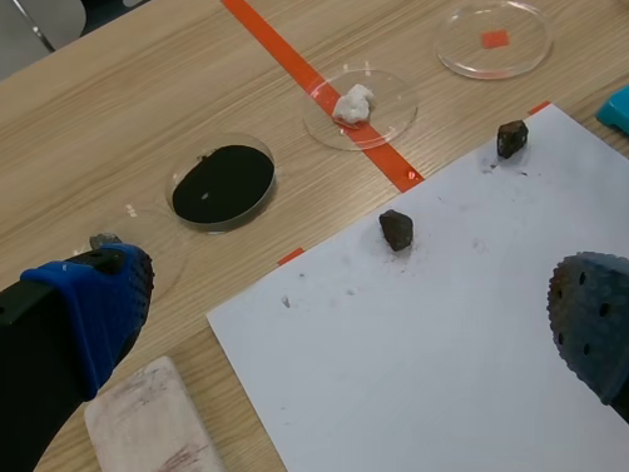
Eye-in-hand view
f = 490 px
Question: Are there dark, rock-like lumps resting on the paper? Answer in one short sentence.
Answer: Yes, dark rock-like lumps are resting on the paper.

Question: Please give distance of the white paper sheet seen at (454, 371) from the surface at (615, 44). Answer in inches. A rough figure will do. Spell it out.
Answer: twelve inches

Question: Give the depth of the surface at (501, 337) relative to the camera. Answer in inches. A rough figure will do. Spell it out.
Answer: eleven inches

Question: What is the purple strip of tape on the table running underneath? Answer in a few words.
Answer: The tape is orange-red, not purple; it runs under a clear dish.

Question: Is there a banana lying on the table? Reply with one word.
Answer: No

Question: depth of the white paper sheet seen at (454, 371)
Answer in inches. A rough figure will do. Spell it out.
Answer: eleven inches

